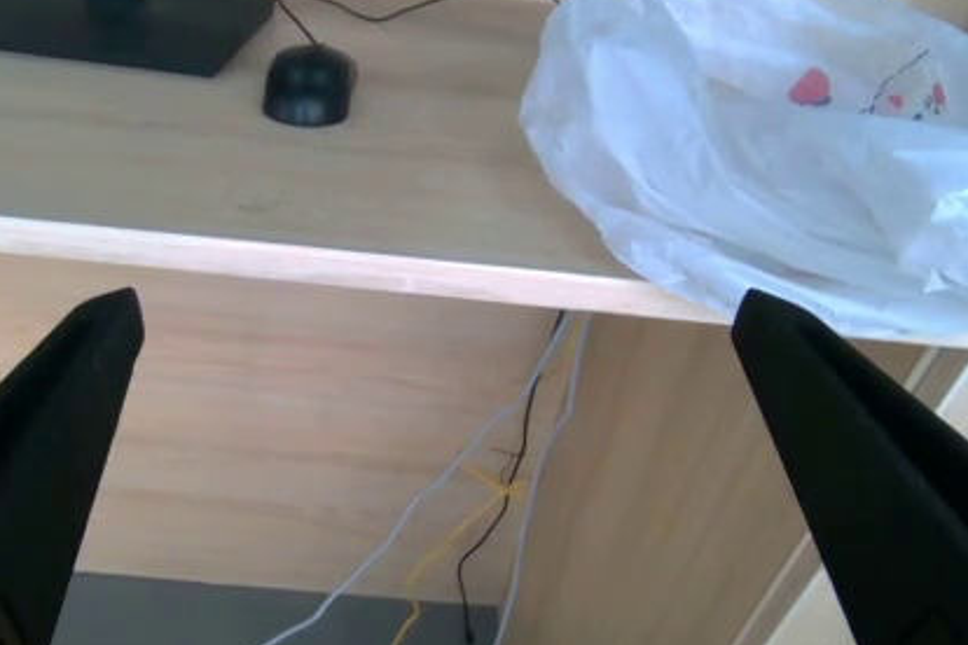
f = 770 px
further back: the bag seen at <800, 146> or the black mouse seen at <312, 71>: black mouse
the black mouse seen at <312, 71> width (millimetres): 47
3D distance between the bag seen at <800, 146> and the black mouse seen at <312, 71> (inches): 10.1
